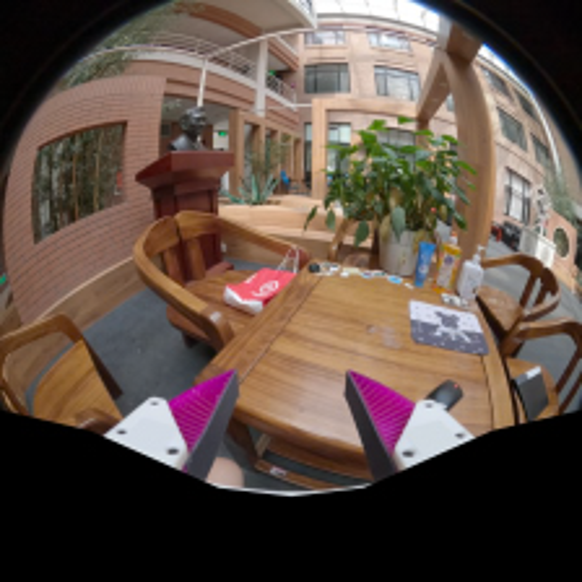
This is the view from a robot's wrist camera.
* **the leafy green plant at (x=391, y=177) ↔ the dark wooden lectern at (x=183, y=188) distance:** 1.34m.
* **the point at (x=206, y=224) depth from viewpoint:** 1.13m.
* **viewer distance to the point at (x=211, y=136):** 5.98m.
